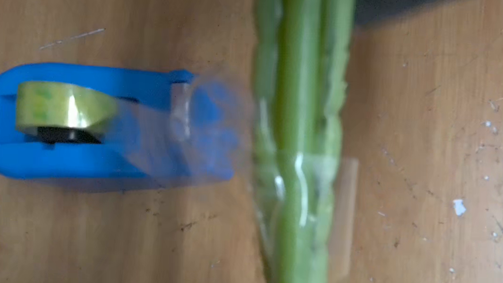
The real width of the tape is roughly 18 millimeters.
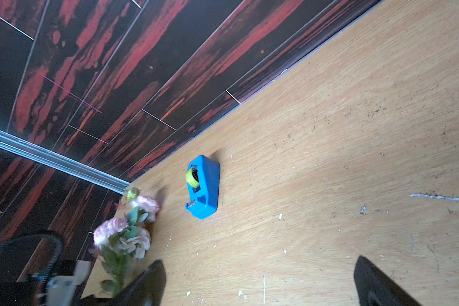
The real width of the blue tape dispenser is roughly 67 millimeters.
